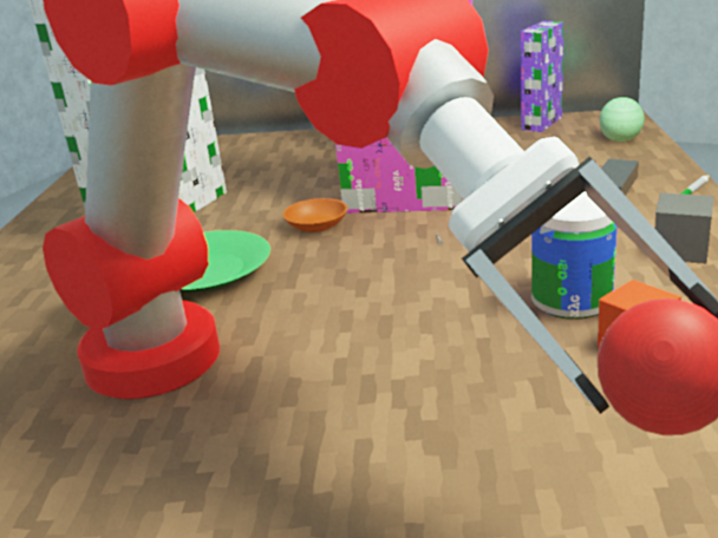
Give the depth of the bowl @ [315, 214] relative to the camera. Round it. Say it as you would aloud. one hundred three centimetres
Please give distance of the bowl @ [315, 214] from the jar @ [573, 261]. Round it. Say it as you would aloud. forty-one centimetres
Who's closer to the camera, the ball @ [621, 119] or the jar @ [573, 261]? the jar
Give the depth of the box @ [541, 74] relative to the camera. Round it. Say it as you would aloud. one hundred twenty-three centimetres
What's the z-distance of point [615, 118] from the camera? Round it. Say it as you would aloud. one hundred sixteen centimetres
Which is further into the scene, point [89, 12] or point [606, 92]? point [606, 92]
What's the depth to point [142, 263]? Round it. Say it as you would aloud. sixty-seven centimetres
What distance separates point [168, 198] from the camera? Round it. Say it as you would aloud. sixty-four centimetres
